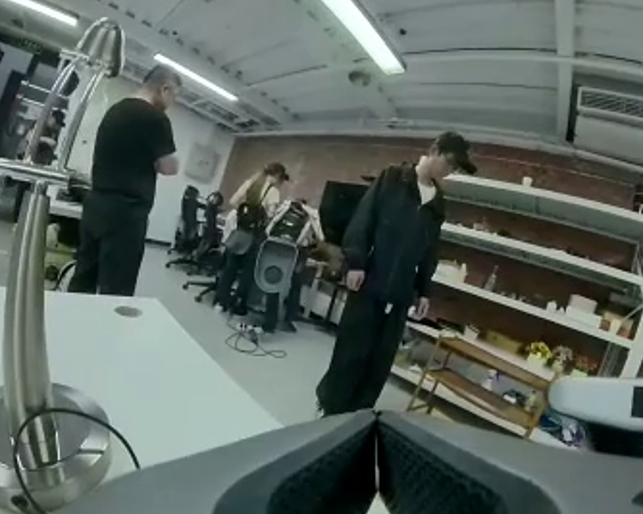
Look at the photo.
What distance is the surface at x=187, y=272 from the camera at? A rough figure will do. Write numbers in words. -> Three hundred eighty-five centimetres
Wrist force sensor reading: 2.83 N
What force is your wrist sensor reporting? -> My wrist force sensor reads 2.83 N.
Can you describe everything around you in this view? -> I'm in an indoor workspace with long ceiling lights, a white table with a shiny metal stand on the left, and white shelves holding various items on the right. A person in a black cap and dark clothes stands near the shelves looking down, and another person in a black T-shirt stands on the left. More people are gathered near chairs and equipment in the background, and dark gripper parts show along the bottom edge.
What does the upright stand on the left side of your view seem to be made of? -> Shiny metal
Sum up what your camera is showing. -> The picture shows several people standing in a workshop-like room with a white table, a metal stand and shelves full of items.
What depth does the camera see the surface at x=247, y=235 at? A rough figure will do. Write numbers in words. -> Two hundred sixty-six centimetres
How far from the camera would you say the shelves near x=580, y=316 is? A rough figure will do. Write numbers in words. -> One hundred fifty-five centimetres
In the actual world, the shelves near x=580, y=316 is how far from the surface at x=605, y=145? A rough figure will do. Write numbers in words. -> One hundred fifty-one centimetres
